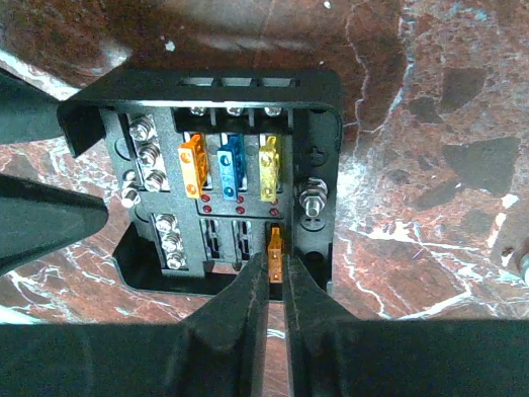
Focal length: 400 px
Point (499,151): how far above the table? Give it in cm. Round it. 0
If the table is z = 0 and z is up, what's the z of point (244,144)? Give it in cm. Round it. 2
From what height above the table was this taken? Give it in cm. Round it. 14
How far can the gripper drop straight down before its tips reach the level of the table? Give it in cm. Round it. 3
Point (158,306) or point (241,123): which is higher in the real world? point (241,123)
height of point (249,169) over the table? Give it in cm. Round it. 2
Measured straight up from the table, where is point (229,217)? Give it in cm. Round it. 3
